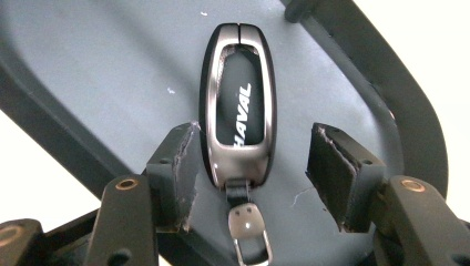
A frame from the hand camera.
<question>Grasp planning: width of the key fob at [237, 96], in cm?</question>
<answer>4.0 cm</answer>
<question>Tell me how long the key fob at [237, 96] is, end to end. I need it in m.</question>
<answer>0.083 m</answer>
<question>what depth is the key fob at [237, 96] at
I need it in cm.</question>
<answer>13.1 cm</answer>
